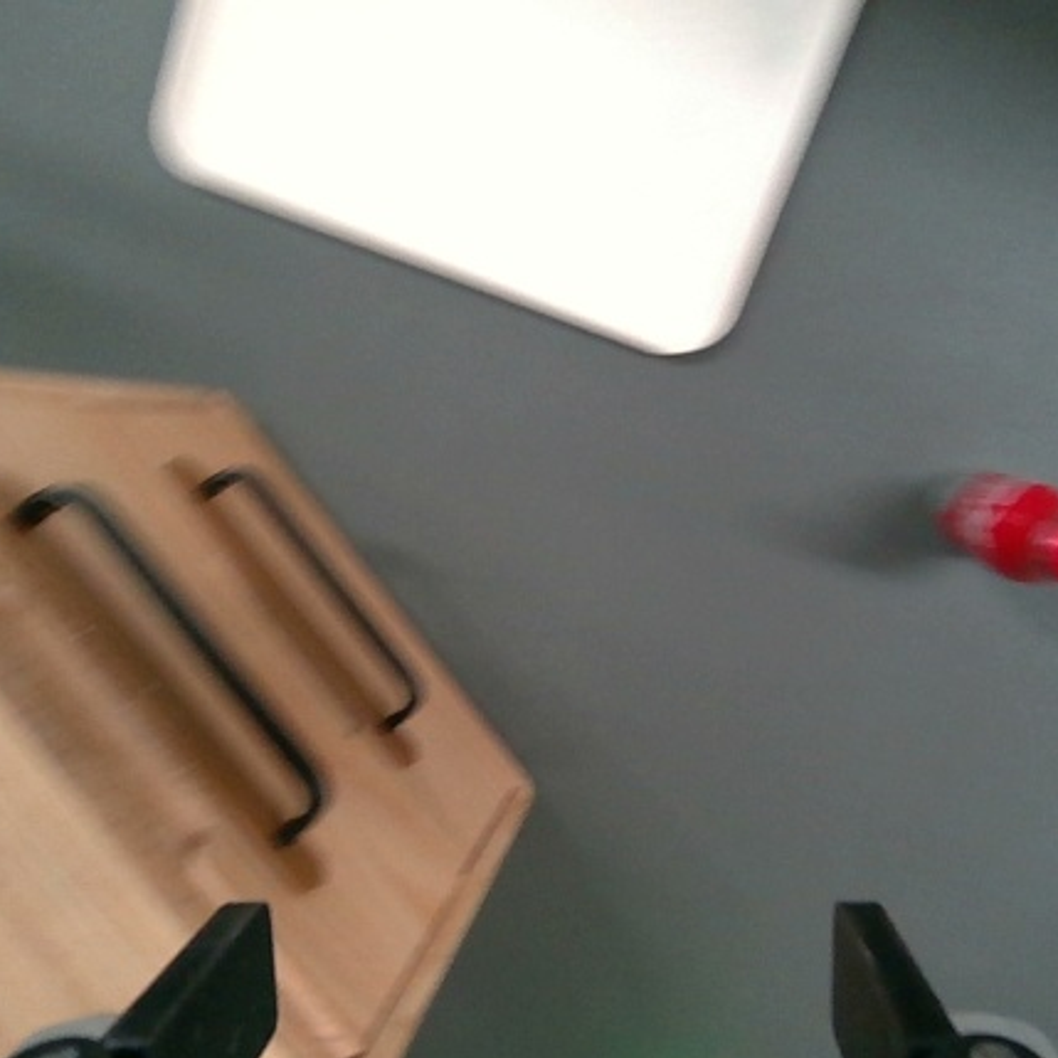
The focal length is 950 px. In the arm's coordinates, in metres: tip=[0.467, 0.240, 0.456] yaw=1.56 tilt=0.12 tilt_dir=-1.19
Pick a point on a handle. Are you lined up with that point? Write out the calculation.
Handle: pixel (53, 499)
Spot straight below the gripper: (674, 548)
Offset right in the picture ≈ -0.240 m
Offset up in the picture ≈ 0.054 m
Picture right, in the arm's axes = (cos(yaw), sin(yaw)) = (cos(1.56), sin(1.56)) = (0.011, 1.000)
Picture up, in the arm's axes = (-sin(yaw), cos(yaw)) = (-1.000, 0.011)
Move = offset right × picture right + offset up × picture up = -0.240 × (0.011, 1.000) + 0.054 × (-1.000, 0.011) = (-0.057, -0.239) m
New position = tip + move = (0.467, 0.240) + (-0.057, -0.239) = (0.410, 0.001) m
Length of the move = √((-0.057)² + (-0.239)²) = 0.246 m
Lined up (within 0.02 m)? 0.246 ≥ 0.02, so no
